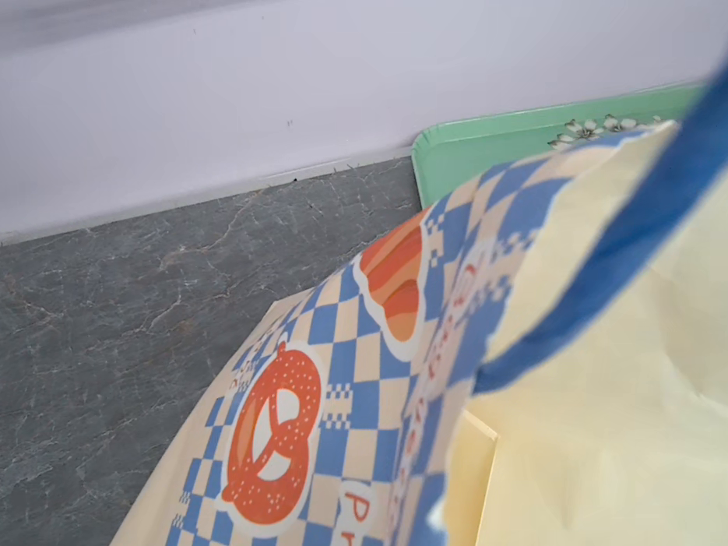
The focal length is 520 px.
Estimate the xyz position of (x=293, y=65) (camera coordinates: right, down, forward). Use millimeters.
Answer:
(-69, -190, 541)

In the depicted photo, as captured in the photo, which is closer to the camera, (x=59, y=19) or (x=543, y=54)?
(x=59, y=19)

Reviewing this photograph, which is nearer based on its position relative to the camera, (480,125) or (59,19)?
(59,19)

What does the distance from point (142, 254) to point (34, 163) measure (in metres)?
0.142

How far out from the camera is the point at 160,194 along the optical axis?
601 millimetres

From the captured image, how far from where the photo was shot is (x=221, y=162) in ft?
1.957

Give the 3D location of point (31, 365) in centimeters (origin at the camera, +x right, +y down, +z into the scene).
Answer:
(-30.6, 8.2, 48.4)

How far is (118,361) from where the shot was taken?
0.476 metres

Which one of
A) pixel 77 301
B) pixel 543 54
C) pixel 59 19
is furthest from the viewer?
pixel 543 54

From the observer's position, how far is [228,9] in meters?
0.497

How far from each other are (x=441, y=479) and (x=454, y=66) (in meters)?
0.564

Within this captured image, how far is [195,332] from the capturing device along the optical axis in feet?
1.594

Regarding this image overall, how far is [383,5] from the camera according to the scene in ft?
1.711

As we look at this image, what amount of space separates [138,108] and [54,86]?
72mm

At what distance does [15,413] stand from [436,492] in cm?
51.0

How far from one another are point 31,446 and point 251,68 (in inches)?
14.90

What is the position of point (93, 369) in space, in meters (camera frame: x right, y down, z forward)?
(-0.244, 0.083, 0.473)

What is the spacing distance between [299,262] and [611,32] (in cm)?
40.7

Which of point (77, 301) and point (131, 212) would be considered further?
point (131, 212)

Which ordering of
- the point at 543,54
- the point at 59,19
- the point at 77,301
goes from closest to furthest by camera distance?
the point at 59,19 < the point at 77,301 < the point at 543,54

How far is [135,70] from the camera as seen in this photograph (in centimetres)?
51.7

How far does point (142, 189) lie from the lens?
597mm

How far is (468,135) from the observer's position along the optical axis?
23.28 inches
